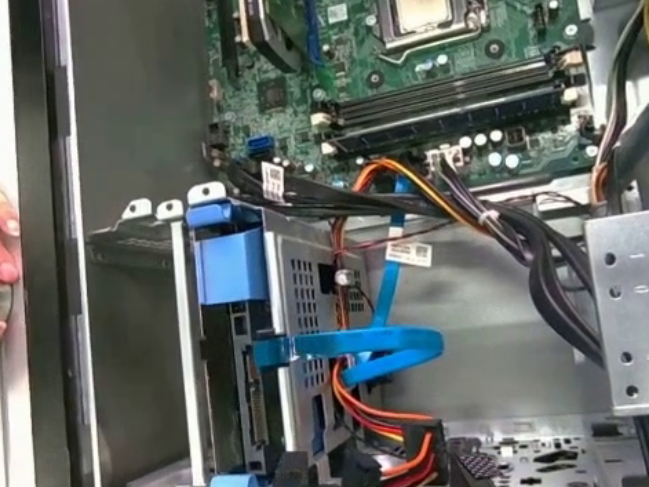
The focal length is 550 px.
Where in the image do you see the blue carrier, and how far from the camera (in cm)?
(229, 251), 21.9 cm

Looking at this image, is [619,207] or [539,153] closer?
[619,207]

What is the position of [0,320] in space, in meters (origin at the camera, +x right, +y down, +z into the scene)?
(-0.268, 0.064, 0.458)

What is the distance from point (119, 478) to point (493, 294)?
9.00 inches

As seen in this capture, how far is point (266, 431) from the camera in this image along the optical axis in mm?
215

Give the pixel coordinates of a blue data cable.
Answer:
(371, 342)

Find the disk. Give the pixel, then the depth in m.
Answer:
[243,389], 0.216 m

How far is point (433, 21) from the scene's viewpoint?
0.340 metres

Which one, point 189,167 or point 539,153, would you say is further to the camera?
point 189,167

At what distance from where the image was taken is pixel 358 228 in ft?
1.094

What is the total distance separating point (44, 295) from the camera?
0.227 m

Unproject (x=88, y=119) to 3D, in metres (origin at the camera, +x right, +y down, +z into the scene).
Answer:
(-0.107, -0.056, 0.253)

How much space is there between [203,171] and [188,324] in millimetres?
167

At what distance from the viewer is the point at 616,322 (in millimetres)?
162

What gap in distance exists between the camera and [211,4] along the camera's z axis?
408 millimetres

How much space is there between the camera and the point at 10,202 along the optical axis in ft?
1.575

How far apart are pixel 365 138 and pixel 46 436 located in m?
0.228

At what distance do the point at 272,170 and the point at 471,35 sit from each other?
0.153 m

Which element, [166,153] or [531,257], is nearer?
[531,257]

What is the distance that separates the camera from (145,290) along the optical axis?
0.299 meters
